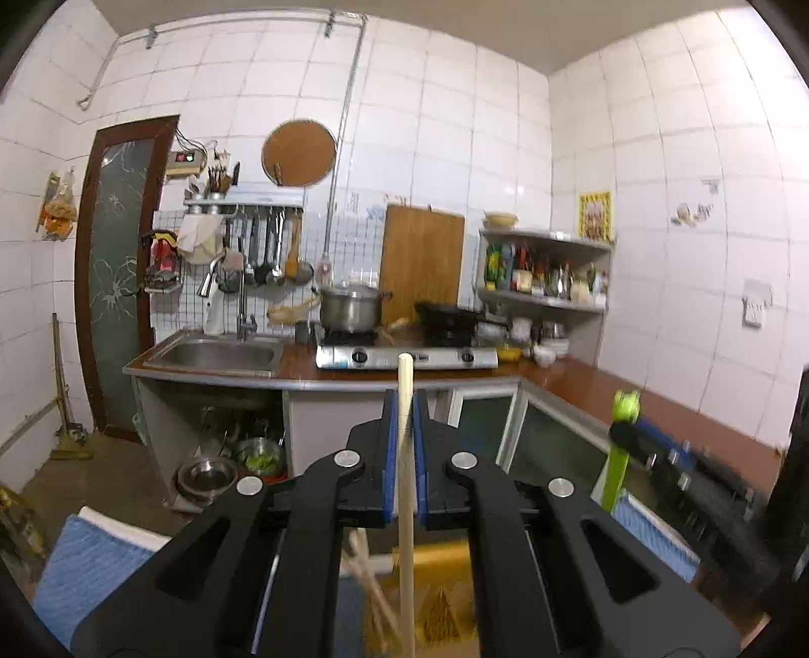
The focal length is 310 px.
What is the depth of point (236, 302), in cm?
132.7
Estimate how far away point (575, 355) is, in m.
1.56
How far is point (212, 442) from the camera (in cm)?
123.3
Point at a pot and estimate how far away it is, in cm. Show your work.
Pixel: (349, 307)
Endpoints: (320, 307), (380, 307)
Size in the image = 380 - 320 = 60 px
Physical size ≈ 23.2 cm
Depth = focal length * physical size / size in the image = 310 * 23.2 / 60 = 119.9 cm
